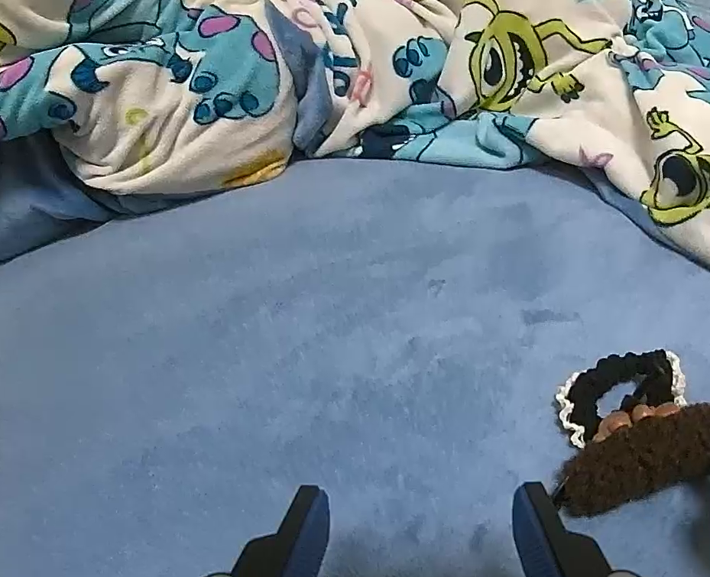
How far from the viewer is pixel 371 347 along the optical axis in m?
0.261

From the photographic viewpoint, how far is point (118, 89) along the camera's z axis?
37.6cm

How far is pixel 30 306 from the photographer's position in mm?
359

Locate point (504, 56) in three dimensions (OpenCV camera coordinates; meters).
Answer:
(0.170, -0.295, 0.511)

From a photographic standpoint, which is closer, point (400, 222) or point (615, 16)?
point (400, 222)

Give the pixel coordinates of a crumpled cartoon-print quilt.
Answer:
[282,37]

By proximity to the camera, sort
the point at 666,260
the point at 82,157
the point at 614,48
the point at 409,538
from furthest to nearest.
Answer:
the point at 614,48
the point at 82,157
the point at 666,260
the point at 409,538

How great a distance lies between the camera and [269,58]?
44.0 cm

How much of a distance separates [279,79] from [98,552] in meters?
0.437

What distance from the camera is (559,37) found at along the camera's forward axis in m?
0.462

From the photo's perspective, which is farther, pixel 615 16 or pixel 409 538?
pixel 615 16

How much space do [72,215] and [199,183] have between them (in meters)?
0.154

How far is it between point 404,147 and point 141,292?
0.300m

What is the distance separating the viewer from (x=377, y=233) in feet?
1.200

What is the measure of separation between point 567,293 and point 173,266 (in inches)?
11.73

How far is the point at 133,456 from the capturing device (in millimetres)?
217

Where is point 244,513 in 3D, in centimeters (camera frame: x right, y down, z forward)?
(-5.1, 9.6, 18.5)

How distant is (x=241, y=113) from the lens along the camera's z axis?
1.441 feet
